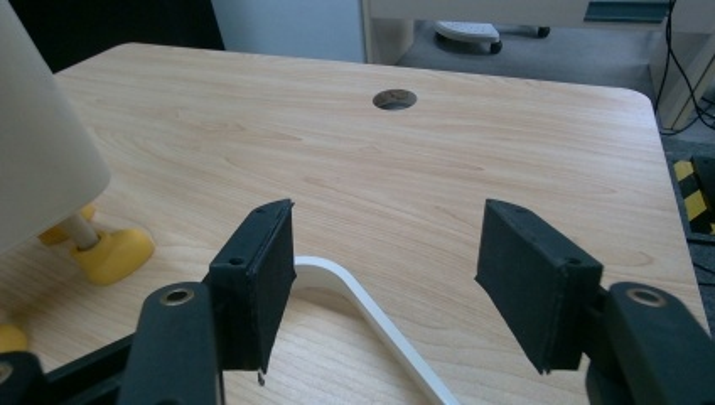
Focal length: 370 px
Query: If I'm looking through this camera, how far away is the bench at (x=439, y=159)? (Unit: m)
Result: 0.325 metres
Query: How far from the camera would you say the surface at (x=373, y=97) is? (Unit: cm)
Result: 42.1 centimetres
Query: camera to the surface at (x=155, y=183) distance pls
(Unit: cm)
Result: 33.8 centimetres
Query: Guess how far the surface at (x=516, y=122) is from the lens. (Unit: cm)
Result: 35.7 centimetres
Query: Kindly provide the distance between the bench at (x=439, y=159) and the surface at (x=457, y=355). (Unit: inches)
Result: 6.9 inches
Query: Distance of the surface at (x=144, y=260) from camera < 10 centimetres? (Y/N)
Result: N
